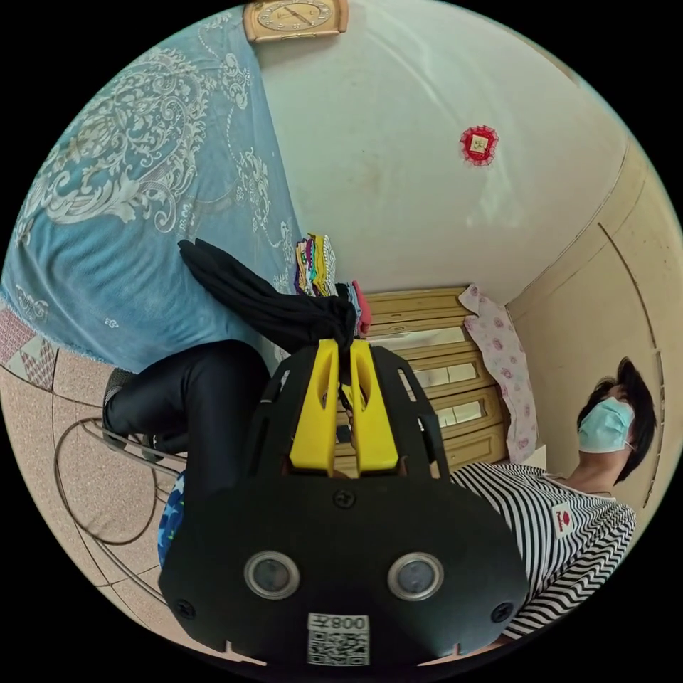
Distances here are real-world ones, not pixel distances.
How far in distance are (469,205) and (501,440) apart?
112.56 inches

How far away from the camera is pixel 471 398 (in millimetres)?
2257

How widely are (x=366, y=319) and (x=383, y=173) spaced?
4.561 ft

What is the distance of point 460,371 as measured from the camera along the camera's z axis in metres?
2.371

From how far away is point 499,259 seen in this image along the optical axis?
2140 mm

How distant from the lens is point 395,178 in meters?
1.249

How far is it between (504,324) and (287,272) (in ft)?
10.165

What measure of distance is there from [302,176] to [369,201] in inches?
23.97

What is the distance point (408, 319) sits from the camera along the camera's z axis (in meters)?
2.584

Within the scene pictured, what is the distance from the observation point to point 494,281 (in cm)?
264.7

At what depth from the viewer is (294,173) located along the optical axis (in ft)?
3.712

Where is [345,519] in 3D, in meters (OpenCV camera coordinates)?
(0.001, 0.046, 0.042)

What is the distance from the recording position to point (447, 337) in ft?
8.237

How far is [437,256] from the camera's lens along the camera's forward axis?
7.075 ft

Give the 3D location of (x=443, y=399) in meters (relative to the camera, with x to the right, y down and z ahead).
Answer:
(1.259, 0.654, 2.293)

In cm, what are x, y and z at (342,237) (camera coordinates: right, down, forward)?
(-1.0, -109.5, 182.5)

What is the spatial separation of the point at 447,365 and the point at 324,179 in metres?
2.450

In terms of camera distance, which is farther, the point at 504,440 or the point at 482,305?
the point at 482,305

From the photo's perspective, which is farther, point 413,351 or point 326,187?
point 413,351

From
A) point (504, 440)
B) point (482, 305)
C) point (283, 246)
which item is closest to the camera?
point (283, 246)

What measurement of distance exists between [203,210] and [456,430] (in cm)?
287.4

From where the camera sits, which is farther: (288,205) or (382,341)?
(382,341)

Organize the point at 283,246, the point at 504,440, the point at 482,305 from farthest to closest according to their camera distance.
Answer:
1. the point at 482,305
2. the point at 504,440
3. the point at 283,246
